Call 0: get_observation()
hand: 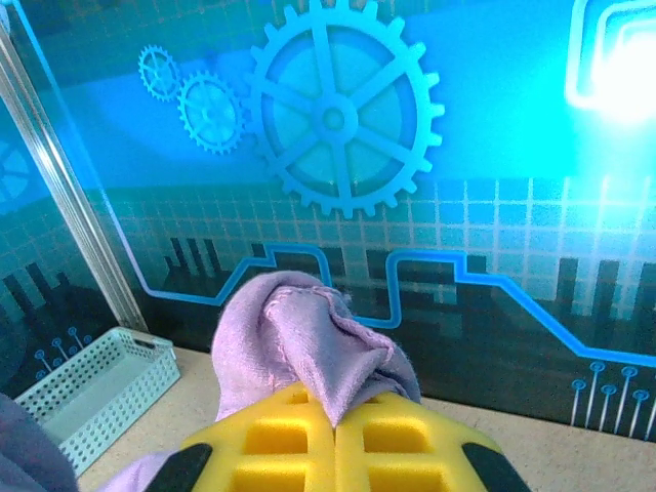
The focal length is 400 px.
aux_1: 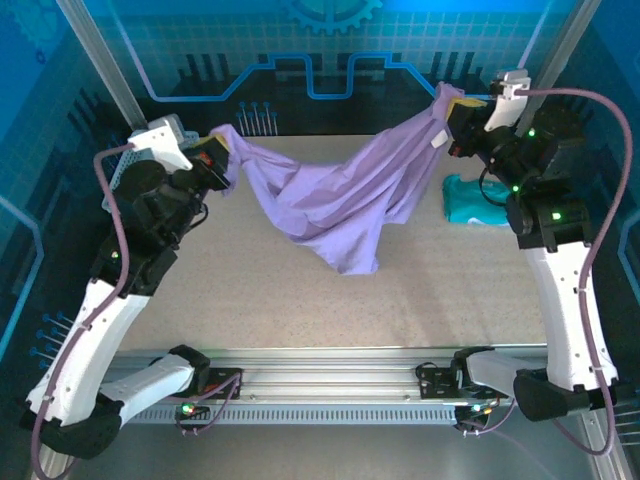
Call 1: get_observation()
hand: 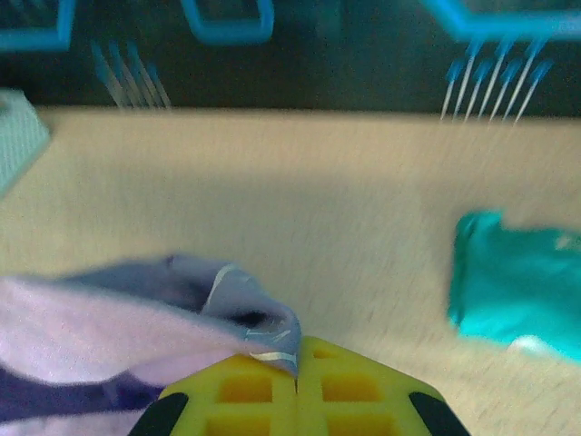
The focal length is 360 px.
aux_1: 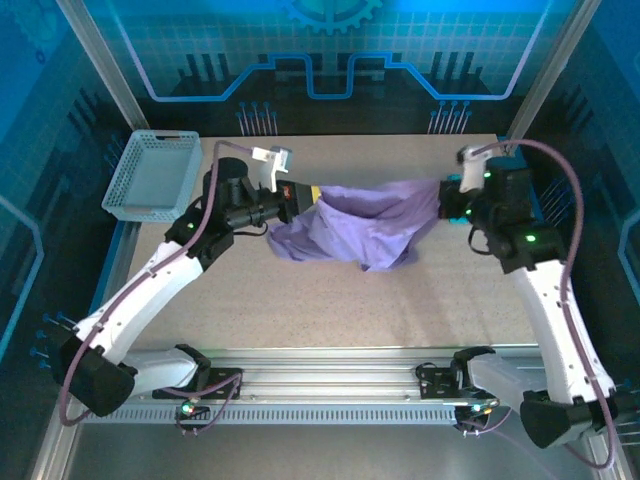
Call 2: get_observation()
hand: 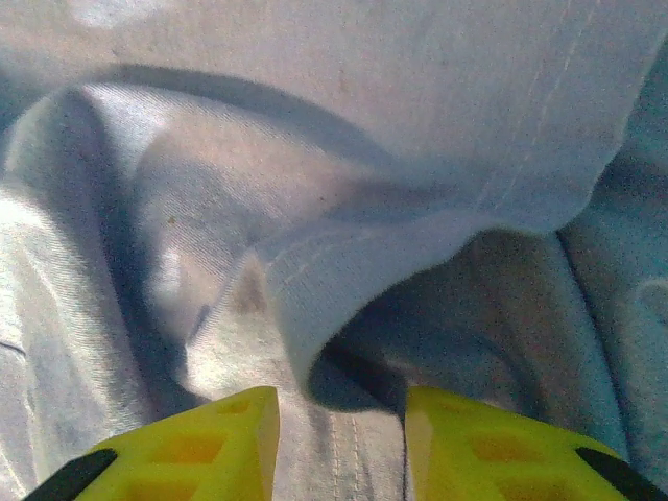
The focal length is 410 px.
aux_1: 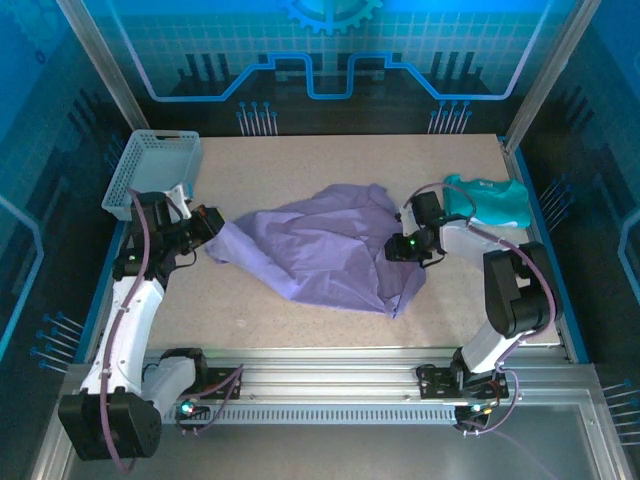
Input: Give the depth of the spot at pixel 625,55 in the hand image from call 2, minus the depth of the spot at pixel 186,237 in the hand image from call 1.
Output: -435 millimeters
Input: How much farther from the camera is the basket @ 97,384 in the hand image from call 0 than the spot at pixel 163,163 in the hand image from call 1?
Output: 263 millimeters
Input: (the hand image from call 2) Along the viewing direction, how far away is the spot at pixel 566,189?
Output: 89 millimeters
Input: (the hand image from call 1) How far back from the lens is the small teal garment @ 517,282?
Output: 365 millimeters
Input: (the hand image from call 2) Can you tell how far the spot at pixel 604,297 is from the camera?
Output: 86 millimeters
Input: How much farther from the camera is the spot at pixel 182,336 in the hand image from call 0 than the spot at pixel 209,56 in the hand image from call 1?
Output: 368 millimeters
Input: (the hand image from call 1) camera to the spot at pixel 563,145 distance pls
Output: 510 millimeters
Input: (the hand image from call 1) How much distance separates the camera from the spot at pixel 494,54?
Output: 476 millimeters
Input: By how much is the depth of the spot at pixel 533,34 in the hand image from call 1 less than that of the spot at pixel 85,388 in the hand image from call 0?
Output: 421 millimeters
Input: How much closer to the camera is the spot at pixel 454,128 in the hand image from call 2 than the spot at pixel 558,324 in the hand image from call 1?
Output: 241 millimeters
